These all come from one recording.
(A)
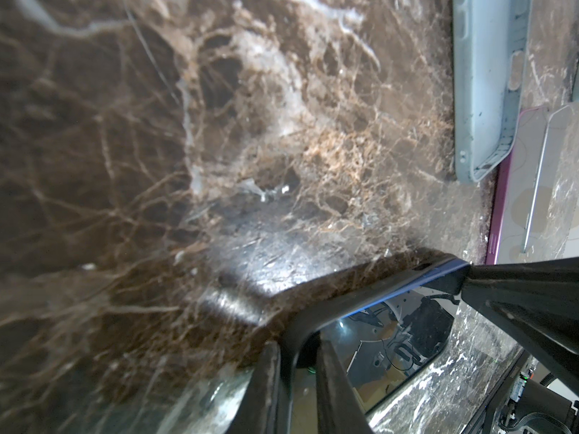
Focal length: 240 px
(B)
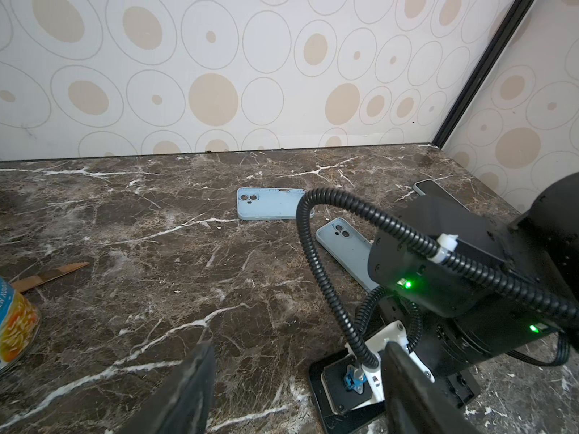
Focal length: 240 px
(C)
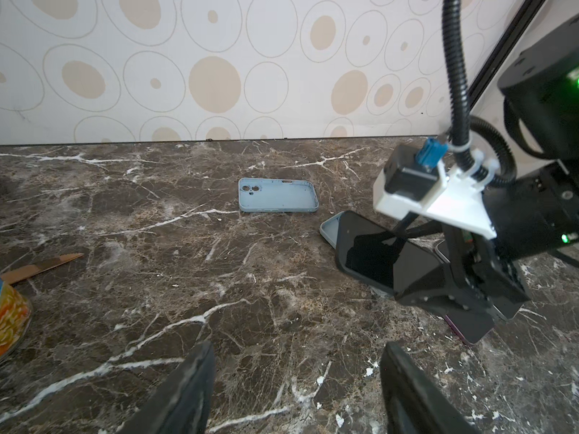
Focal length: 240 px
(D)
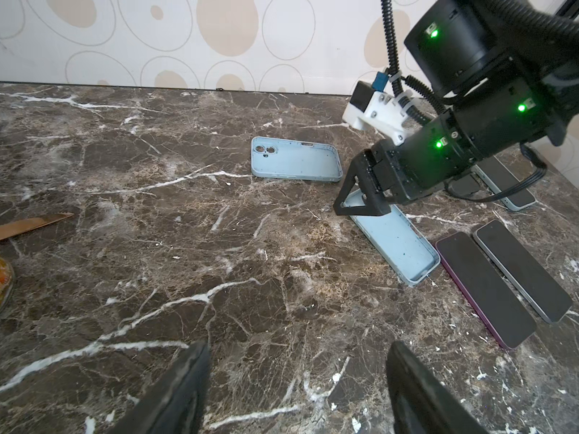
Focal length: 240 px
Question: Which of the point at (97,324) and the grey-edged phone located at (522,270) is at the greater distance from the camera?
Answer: the grey-edged phone located at (522,270)

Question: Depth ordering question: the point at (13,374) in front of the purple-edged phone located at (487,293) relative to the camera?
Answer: yes

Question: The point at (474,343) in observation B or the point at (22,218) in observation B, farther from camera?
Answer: the point at (22,218) in observation B

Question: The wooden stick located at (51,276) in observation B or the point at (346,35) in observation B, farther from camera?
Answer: the point at (346,35) in observation B

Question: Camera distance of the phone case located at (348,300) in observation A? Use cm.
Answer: 10.8 centimetres

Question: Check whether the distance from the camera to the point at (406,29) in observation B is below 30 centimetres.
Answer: no

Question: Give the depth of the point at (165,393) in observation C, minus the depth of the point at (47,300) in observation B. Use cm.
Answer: -23.9 centimetres

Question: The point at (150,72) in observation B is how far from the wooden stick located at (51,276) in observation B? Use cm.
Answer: 36.0 centimetres

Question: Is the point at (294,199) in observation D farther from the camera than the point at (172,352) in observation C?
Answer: yes

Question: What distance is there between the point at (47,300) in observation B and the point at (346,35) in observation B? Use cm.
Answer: 68.1 centimetres

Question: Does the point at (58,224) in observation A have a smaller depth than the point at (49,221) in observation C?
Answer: yes

